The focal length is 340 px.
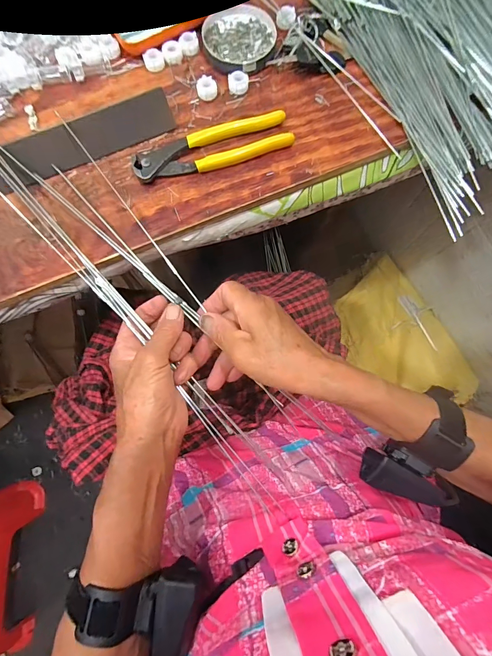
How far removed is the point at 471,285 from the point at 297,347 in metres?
0.751

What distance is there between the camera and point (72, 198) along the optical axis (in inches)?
13.64

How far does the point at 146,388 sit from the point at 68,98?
0.335 metres

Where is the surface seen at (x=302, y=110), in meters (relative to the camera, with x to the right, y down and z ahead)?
(0.061, -0.238, 0.376)

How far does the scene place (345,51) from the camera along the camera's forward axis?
1.290ft

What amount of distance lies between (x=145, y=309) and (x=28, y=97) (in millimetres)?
268

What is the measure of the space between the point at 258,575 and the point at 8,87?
20.90 inches

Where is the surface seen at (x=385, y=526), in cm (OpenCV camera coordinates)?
(11.5, 16.4, 28.5)

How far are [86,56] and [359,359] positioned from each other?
0.788 metres

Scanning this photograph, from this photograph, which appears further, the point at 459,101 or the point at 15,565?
the point at 15,565

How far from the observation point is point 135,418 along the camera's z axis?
26.5 cm

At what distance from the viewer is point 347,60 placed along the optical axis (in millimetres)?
391

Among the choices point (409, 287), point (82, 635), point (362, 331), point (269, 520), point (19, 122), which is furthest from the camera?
point (409, 287)

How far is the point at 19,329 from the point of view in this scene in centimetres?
100.7

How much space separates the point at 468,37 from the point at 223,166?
0.297 m

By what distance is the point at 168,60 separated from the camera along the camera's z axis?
1.256ft

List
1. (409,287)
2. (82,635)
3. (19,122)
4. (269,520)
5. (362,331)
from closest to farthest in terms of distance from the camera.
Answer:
(82,635)
(269,520)
(19,122)
(362,331)
(409,287)

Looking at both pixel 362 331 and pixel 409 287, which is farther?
pixel 409 287

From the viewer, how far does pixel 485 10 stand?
365mm

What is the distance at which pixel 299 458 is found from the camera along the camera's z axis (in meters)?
0.382

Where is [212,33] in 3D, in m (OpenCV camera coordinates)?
(-0.038, -0.333, 0.389)

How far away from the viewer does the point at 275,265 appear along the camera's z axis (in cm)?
101.1

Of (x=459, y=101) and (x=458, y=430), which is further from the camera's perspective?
(x=459, y=101)
